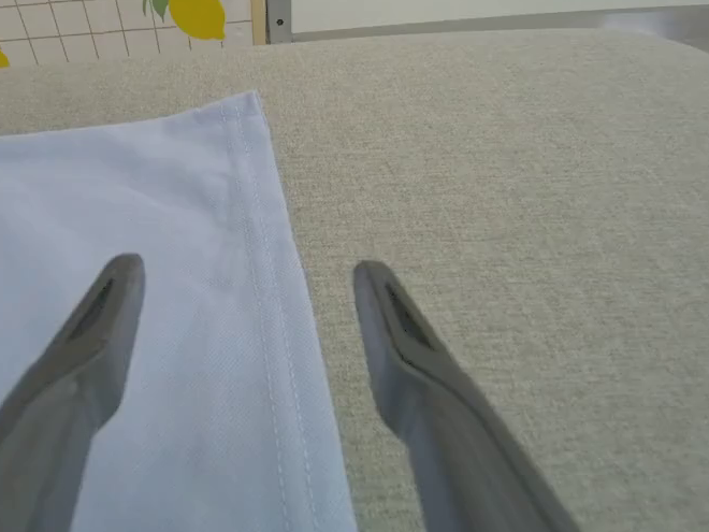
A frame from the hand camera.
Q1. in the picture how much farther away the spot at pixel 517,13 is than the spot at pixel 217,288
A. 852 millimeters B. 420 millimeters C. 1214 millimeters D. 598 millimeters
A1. A

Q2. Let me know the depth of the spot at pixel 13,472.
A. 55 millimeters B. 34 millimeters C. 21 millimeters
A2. A

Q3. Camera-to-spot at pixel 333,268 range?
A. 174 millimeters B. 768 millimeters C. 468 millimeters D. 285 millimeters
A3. A

